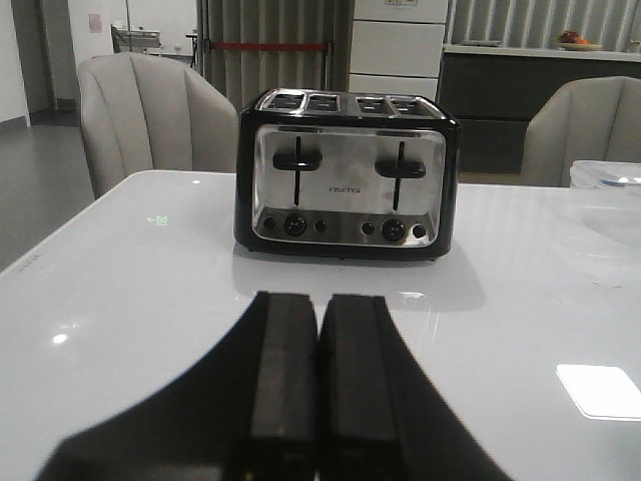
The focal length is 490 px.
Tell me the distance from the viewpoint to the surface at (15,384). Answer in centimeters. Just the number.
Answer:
37.4
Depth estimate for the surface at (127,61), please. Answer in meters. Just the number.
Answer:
1.492
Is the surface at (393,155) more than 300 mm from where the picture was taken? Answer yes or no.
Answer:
Yes.
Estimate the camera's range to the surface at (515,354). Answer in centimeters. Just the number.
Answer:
43.7
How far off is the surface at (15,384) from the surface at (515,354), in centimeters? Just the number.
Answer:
40.7
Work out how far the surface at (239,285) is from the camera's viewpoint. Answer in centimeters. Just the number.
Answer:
53.1
